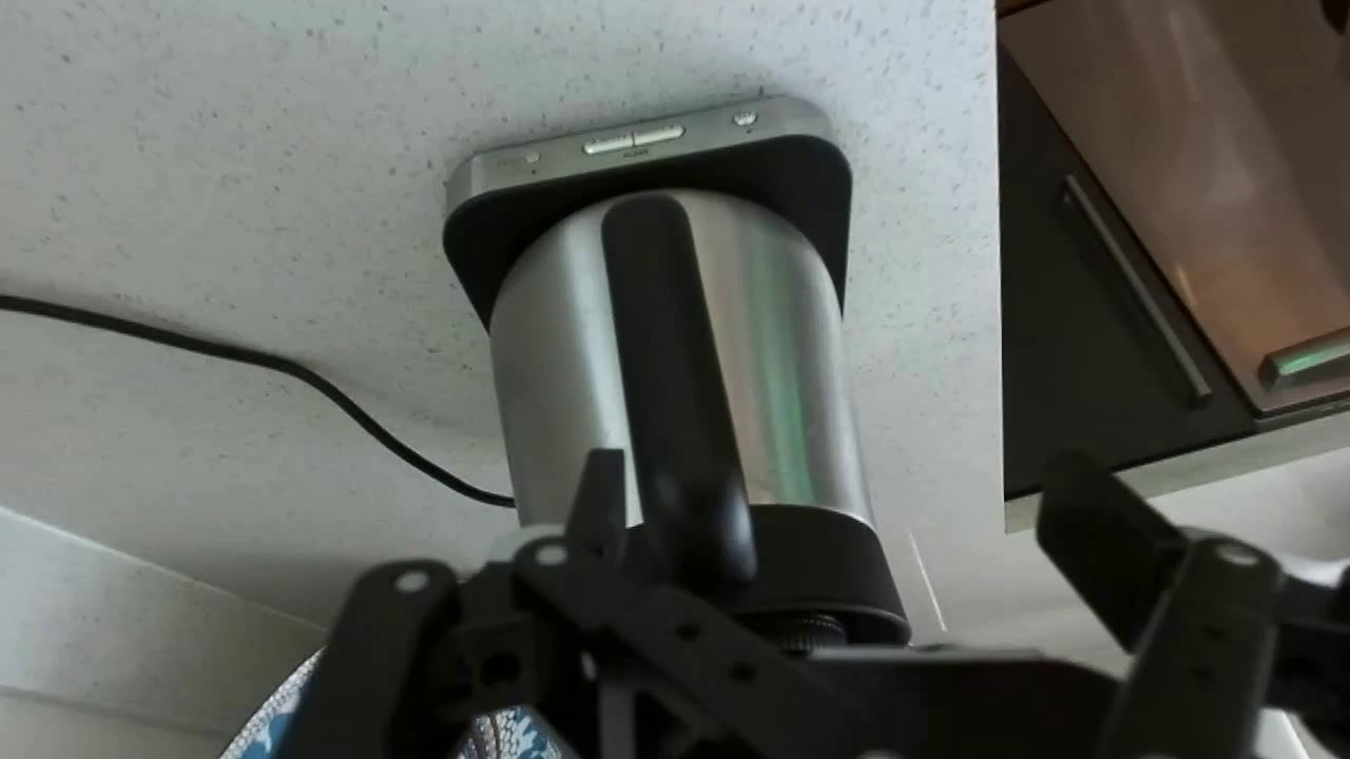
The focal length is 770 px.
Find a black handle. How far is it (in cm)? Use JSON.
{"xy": [687, 460], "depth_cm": 20.7}
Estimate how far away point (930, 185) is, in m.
0.38
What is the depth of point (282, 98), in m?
0.30
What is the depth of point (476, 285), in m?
0.34
